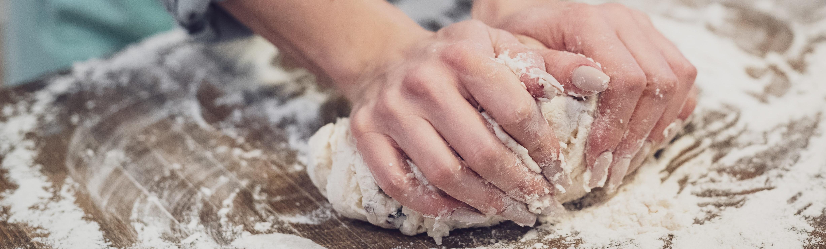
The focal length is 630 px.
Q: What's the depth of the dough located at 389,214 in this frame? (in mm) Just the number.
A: 388
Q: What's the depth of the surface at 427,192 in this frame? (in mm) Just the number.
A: 364
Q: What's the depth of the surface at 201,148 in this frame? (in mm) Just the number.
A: 494
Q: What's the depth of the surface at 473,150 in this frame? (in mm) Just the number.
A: 345
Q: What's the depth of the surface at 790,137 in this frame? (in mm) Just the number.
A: 471
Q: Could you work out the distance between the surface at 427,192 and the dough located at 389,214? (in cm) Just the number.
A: 3.6
